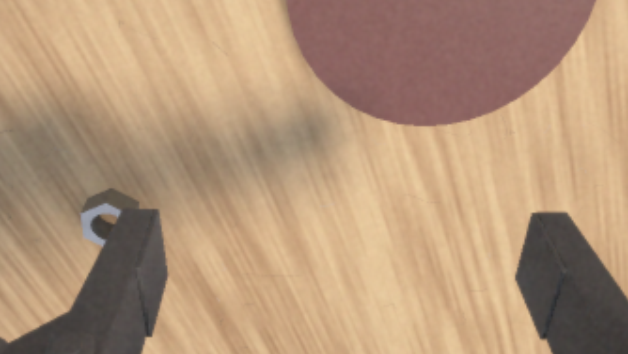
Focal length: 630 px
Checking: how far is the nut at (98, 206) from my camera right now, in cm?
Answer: roughly 22.8 cm
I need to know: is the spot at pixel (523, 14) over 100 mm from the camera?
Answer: yep
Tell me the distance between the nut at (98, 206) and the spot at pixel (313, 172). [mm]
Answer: roughly 79 mm
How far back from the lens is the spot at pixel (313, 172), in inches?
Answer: roughly 9.3 in
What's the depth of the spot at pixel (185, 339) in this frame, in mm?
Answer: roughly 284 mm
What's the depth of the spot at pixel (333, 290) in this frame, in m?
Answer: roughly 0.270 m
